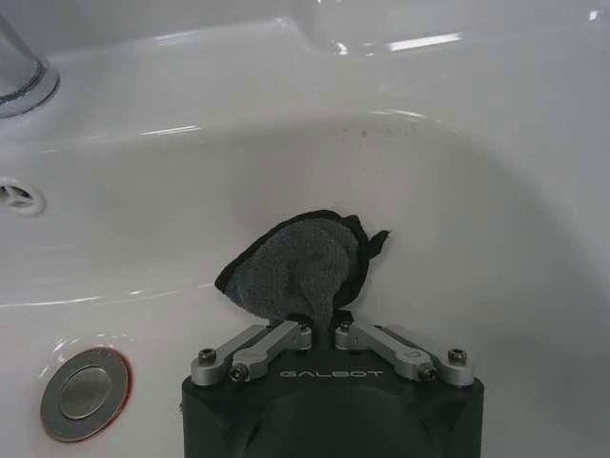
(1) How much distance separates the camera from pixel <96, 239>? Round it.
Solution: ~24 centimetres
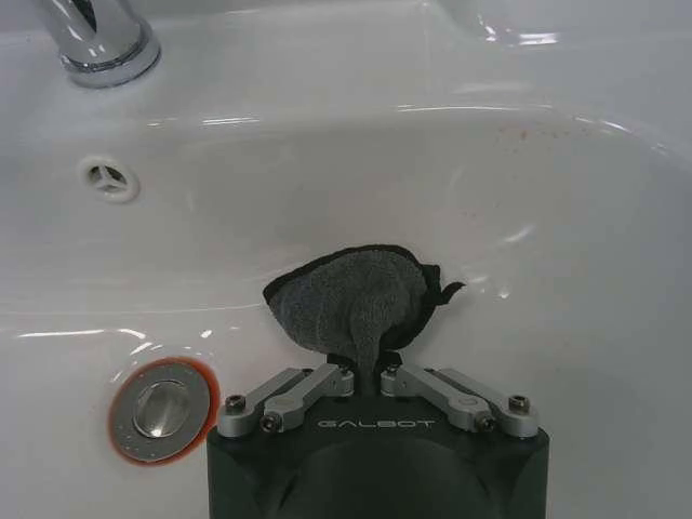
(2) How much distance separates the camera from pixel <28, 425>? Round it.
Solution: ~25 centimetres
